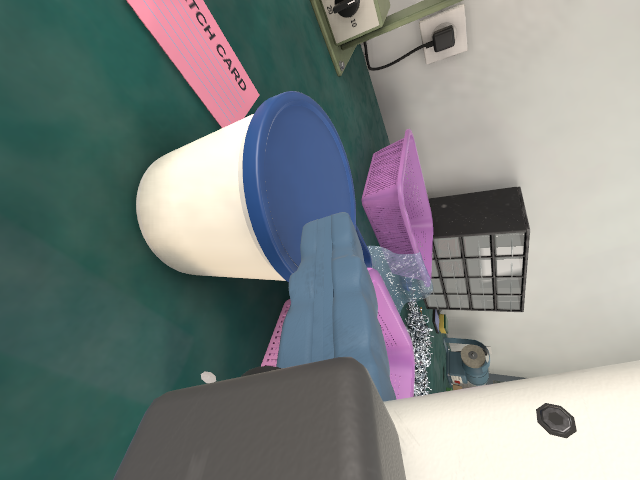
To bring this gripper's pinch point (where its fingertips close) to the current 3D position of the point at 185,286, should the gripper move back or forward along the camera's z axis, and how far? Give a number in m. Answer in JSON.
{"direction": "forward", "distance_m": 0.082}

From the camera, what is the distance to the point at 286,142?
0.504 feet

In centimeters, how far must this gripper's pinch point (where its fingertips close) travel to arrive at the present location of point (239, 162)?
5.7

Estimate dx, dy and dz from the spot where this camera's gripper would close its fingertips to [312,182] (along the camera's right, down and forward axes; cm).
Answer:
(-1.1, -3.2, 3.8)

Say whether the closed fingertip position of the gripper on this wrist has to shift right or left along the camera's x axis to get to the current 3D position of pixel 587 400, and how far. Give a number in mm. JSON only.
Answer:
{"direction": "right", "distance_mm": 30}

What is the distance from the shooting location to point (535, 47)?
58.7 centimetres

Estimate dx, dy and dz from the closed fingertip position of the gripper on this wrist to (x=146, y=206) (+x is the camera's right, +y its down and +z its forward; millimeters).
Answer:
(-115, -19, 47)

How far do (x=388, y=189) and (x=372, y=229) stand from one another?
0.357 feet

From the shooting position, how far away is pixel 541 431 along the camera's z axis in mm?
40

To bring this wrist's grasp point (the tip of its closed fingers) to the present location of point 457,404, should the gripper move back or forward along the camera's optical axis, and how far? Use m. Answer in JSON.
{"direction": "back", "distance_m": 0.090}

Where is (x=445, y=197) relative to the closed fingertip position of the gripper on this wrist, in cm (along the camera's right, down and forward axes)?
(36.6, -12.4, 73.8)

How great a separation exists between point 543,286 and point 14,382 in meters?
1.40

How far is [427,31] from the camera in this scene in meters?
0.61

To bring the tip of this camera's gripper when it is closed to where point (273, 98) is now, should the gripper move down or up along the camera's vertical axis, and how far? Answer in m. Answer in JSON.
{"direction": "up", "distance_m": 0.068}

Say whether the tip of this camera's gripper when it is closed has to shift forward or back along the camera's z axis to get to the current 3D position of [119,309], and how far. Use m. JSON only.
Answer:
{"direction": "forward", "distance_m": 0.042}

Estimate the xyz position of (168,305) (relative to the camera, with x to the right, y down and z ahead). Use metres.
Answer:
(-0.106, 0.046, 0.206)

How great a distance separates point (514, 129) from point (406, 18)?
1.426 ft

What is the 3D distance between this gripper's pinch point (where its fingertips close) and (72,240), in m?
0.14

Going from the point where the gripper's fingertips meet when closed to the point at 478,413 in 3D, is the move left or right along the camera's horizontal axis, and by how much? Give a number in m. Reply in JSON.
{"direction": "right", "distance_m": 0.017}

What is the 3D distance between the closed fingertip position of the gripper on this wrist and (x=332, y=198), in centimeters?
6.6
